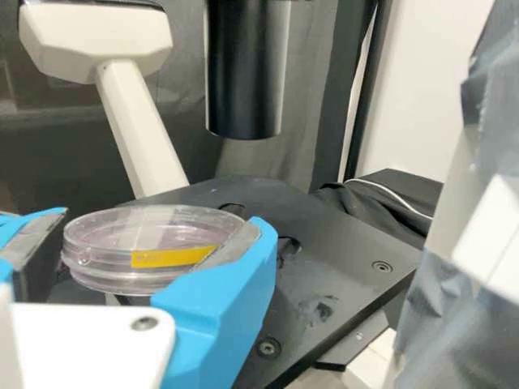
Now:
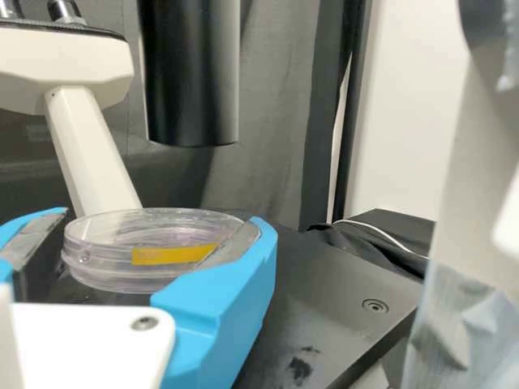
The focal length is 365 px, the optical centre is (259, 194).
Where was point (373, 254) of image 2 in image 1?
[381, 214]
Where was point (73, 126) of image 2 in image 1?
[124, 99]
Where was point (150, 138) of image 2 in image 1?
[210, 129]
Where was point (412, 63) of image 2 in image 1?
[436, 24]
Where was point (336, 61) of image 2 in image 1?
[360, 17]
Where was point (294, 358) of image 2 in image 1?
[320, 303]
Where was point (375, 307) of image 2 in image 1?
[381, 267]
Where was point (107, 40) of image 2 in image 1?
[149, 11]
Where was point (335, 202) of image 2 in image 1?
[348, 159]
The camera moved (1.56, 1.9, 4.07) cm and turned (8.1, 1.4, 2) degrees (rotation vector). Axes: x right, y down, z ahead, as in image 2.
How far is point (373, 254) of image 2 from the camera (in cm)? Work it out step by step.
Same point in image 1: (381, 214)
Lens distortion: small
Without the rotation = (381, 214) rotated by (-8.1, -1.4, -2) degrees = (375, 262)
Shift in y = 262 - 254 = 8 px, too small to triangulate
Depth by eye ≈ 58.2 cm
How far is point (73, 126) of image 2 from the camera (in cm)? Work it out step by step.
Same point in image 1: (124, 99)
Lens distortion: small
Without the rotation = (124, 99) rotated by (-8.1, -1.4, -2) degrees = (115, 157)
Shift in x = 115 - 73 = 42 px
Pixels from centre = 115 - 259 = -144 px
Depth = (focal length × move right - pixels from centre × move ahead) / shift = (365 × 1.56 - (-144) × 4.07) / 42 = (569.4 - (-586.08)) / 42 = 1155.48 / 42 = 27.5 cm
